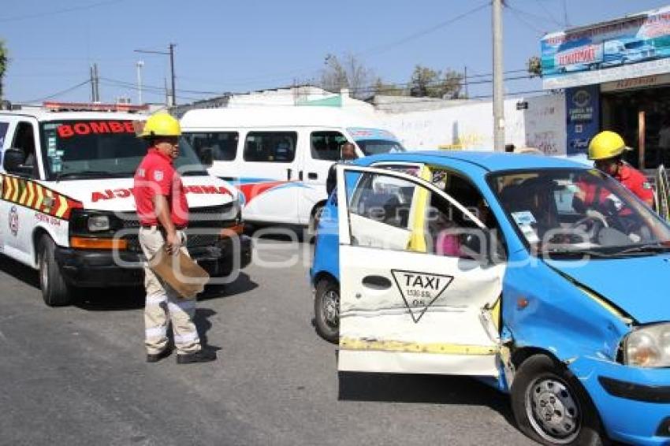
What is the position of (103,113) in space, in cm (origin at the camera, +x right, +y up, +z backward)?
(-283, 133, -877)

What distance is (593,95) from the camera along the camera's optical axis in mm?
18391

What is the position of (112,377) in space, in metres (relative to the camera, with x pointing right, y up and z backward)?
(-1.68, -1.17, -5.39)

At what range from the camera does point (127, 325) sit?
6.91 metres

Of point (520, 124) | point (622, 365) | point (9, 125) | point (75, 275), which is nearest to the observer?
point (622, 365)

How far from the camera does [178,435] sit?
4301 millimetres

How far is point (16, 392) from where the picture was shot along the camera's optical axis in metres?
5.09

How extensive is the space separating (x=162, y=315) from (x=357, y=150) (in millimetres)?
6777

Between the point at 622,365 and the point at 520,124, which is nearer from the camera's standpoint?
the point at 622,365

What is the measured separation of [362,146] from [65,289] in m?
6.22

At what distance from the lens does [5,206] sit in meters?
8.46

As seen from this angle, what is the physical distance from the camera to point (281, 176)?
12812 millimetres

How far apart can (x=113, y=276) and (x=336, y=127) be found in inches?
249

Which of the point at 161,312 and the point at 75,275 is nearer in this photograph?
the point at 161,312

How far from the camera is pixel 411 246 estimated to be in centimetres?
509

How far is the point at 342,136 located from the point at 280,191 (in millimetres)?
1496

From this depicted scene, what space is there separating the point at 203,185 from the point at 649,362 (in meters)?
5.32

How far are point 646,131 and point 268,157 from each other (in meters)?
9.87

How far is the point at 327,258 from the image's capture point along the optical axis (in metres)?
6.24

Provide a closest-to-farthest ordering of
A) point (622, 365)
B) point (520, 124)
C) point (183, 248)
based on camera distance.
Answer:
point (622, 365) → point (183, 248) → point (520, 124)

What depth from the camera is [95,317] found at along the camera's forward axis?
7.21 m

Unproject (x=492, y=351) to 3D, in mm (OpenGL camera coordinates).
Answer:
(947, -772, -4320)

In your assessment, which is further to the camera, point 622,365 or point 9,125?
point 9,125
